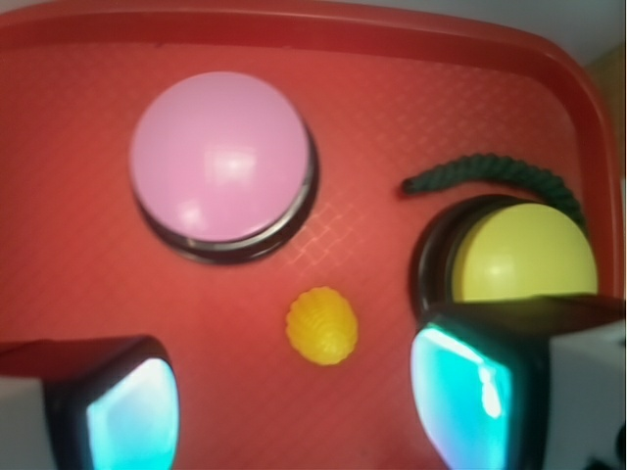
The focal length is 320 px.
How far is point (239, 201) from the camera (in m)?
0.123
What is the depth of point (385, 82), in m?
0.168
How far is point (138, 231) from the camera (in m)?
0.154
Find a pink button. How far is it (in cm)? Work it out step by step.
Position in the image: (220, 147)
Endpoints: (136, 129), (302, 185)
Apparent size = √((302 - 136)² + (185 - 129)²) = 175 px
True size ≈ 7.0 cm
Depth = focal length · true size / apparent size = 320 · 7.0 / 175 = 12.8 cm
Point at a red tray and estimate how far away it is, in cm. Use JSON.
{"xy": [399, 92], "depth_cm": 16.8}
